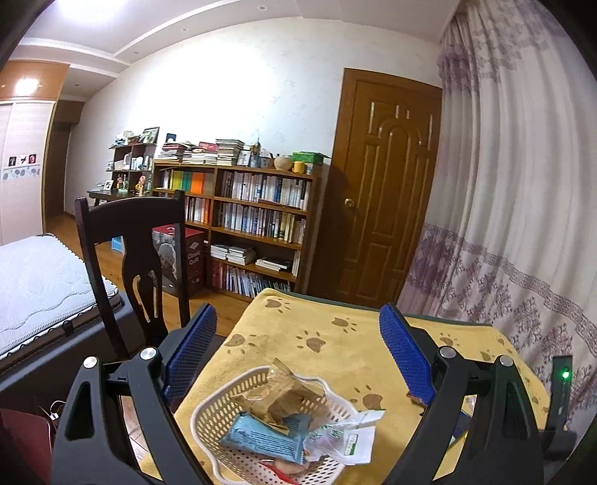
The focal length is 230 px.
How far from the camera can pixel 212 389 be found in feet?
0.894

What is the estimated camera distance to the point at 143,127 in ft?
6.960

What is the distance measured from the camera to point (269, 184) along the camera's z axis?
1.697 metres

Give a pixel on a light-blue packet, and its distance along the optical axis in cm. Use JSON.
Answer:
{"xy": [267, 435], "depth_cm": 18.9}

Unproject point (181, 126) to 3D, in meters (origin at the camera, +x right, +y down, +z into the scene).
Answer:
(-1.212, -1.243, 1.976)

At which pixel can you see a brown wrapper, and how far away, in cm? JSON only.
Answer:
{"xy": [276, 396], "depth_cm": 21.4}

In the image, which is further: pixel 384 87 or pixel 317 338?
pixel 384 87

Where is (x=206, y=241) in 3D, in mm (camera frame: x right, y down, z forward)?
(-770, -26, 1860)

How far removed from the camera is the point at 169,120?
200.5 cm

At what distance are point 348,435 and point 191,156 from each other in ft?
6.817

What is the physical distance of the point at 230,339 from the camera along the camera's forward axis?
0.398 metres

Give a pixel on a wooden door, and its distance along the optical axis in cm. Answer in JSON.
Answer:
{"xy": [388, 187], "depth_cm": 163.9}

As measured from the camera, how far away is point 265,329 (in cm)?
44.2

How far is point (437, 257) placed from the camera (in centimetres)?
130.1

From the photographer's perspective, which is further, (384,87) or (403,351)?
(384,87)

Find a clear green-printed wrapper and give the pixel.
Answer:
(345,435)

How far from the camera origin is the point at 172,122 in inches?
78.59

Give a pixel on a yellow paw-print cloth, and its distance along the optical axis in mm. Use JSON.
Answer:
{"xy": [336, 347], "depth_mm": 432}

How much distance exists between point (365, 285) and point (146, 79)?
371.6cm

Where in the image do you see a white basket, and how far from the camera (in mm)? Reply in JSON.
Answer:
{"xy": [209, 418], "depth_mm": 195}

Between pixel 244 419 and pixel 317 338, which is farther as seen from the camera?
pixel 317 338

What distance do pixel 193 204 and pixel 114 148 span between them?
1.743 m

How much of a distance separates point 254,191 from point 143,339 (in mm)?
1326
